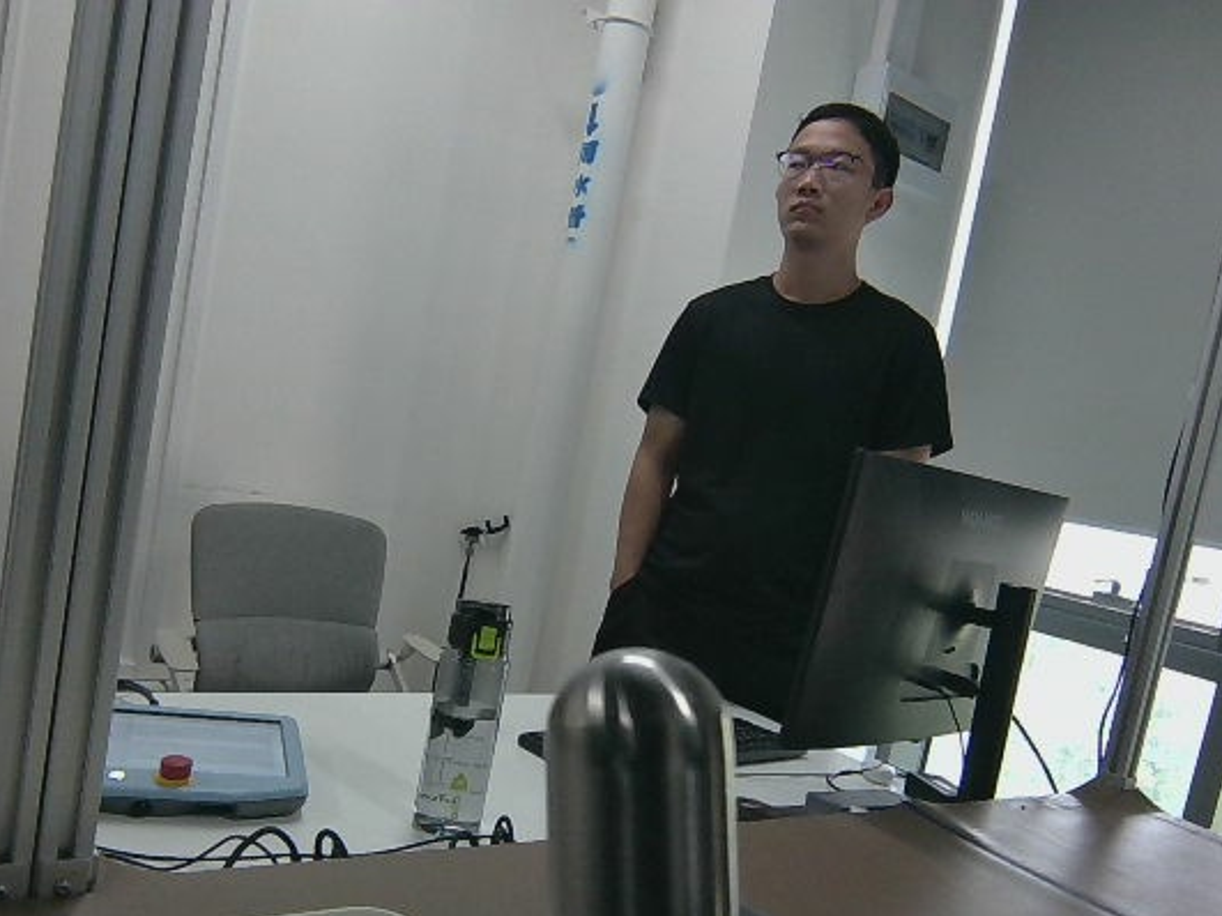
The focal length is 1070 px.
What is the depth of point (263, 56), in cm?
242.1
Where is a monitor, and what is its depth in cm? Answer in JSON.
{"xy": [928, 592], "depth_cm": 121.0}
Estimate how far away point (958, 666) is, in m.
1.30
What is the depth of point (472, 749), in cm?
107.3
